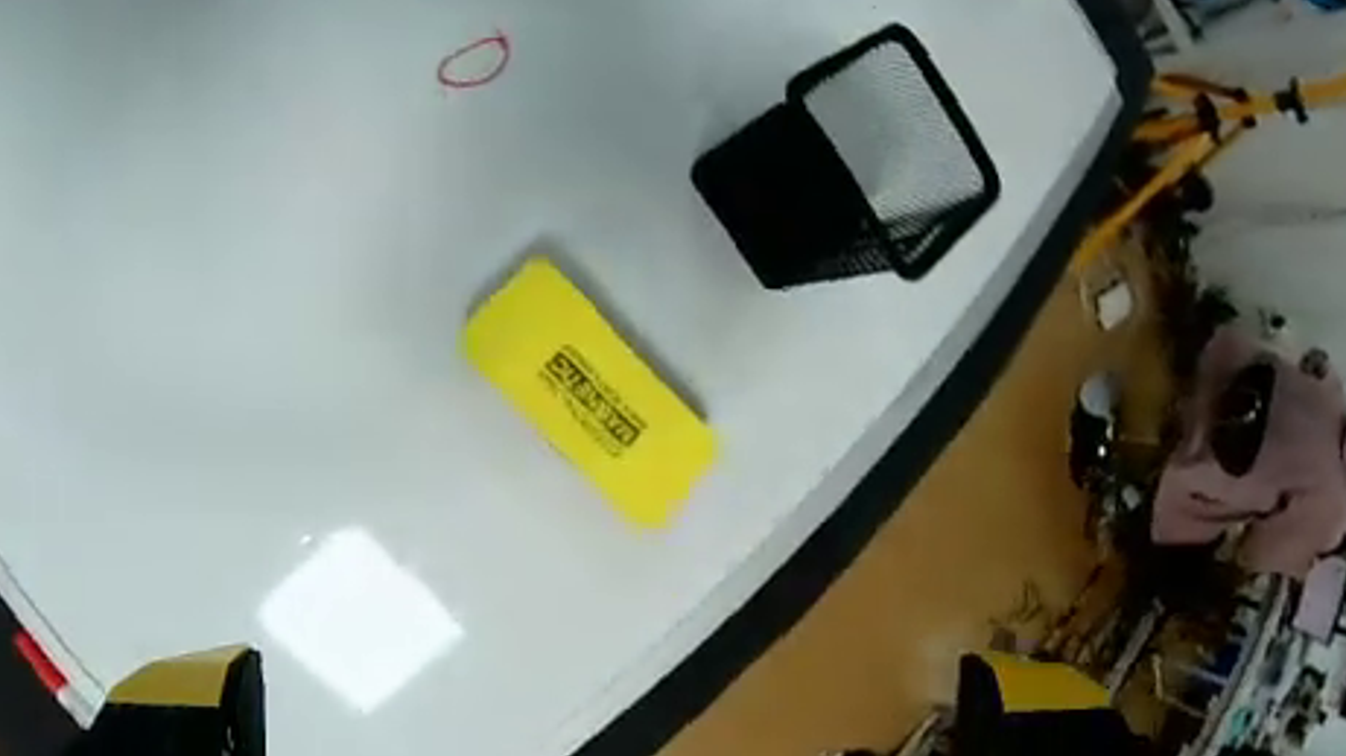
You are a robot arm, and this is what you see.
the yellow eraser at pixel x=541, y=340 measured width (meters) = 0.049
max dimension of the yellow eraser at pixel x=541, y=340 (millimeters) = 109
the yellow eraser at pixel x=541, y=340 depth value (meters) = 0.233
